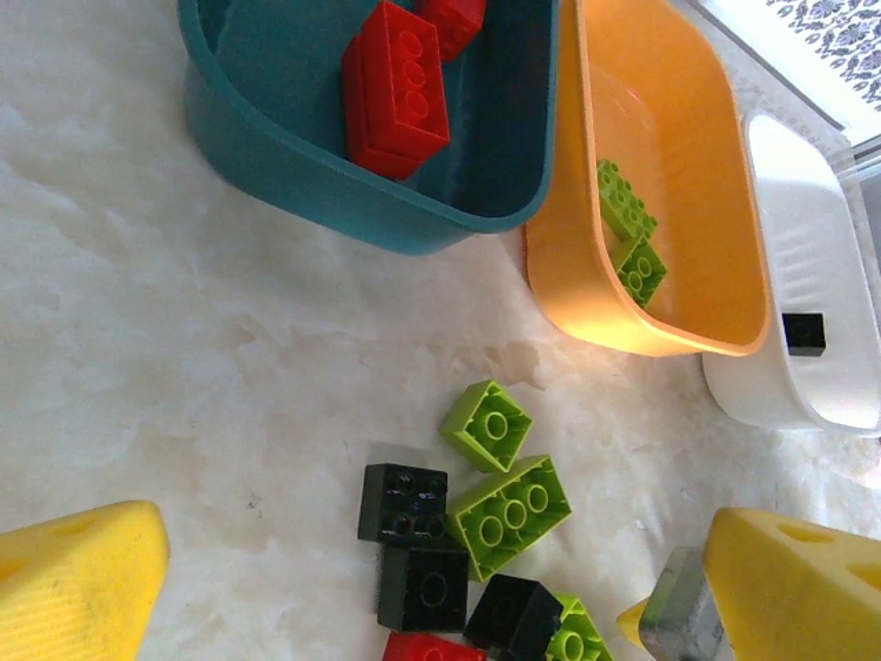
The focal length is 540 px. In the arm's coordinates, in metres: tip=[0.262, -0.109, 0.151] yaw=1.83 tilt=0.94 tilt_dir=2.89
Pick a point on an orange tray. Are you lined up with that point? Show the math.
Orange tray: at (647, 103)
Going straight down, the gripper lands at: (226, 522)
Offset right in the image ≈ 0.276 m
Offset up in the image ≈ 0.315 m
Image right, in the arm's axes = (cos(yaw), sin(yaw)) = (cos(1.83), sin(1.83)) = (-0.256, 0.967)
Image up, in the arm's axes = (-sin(yaw), cos(yaw)) = (-0.967, -0.256)
Move = offset right × image right + offset up × image up = 0.276 × (-0.256, 0.967) + 0.315 × (-0.967, -0.256) = (-0.375, 0.186) m
Target = tip + move = (0.262, -0.109) + (-0.375, 0.186) = (-0.113, 0.077) m
Distance to move = √((-0.375)² + 0.186²) = 0.419 m
Lined up (within 0.02 m)? 0.419 ≥ 0.02, so no
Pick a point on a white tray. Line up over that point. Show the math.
White tray: at (775, 389)
Going straight down, the gripper lands at: (226, 522)
Offset right in the image ≈ 0.318 m
Offset up in the image ≈ 0.083 m
Image right, in the arm's axes = (cos(yaw), sin(yaw)) = (cos(1.83), sin(1.83)) = (-0.256, 0.967)
Image up, in the arm's axes = (-sin(yaw), cos(yaw)) = (-0.967, -0.256)
Move = offset right × image right + offset up × image up = 0.318 × (-0.256, 0.967) + 0.083 × (-0.967, -0.256) = (-0.162, 0.286) m
Target = tip + move = (0.262, -0.109) + (-0.162, 0.286) = (0.100, 0.177) m
Distance to move = √((-0.162)² + 0.286²) = 0.329 m
Already lined up (within 0.02 m)? 0.329 ≥ 0.02, so no
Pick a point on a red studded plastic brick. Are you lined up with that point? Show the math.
Red studded plastic brick: at (463, 26)
Going straight down, the gripper lands at: (226, 522)
Offset right in the image ≈ 0.084 m
Offset up in the image ≈ 0.260 m
Image right, in the arm's axes = (cos(yaw), sin(yaw)) = (cos(1.83), sin(1.83)) = (-0.256, 0.967)
Image up, in the arm's axes = (-sin(yaw), cos(yaw)) = (-0.967, -0.256)
Move = offset right × image right + offset up × image up = 0.084 × (-0.256, 0.967) + 0.260 × (-0.967, -0.256) = (-0.273, 0.015) m
Target = tip + move = (0.262, -0.109) + (-0.273, 0.015) = (-0.011, -0.094) m
Distance to move = √((-0.273)² + 0.015²) = 0.273 m
Lined up (within 0.02 m)? 0.273 ≥ 0.02, so no
